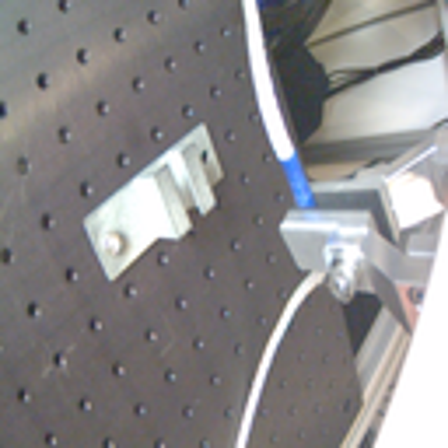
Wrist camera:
(1) The length of the metal bracket at pixel x=155, y=204 is what?
Solution: 8.8 centimeters end to end.
(2) What's the depth of the metal bracket at pixel x=155, y=204 in this frame?
Solution: Close to 19.6 centimeters.
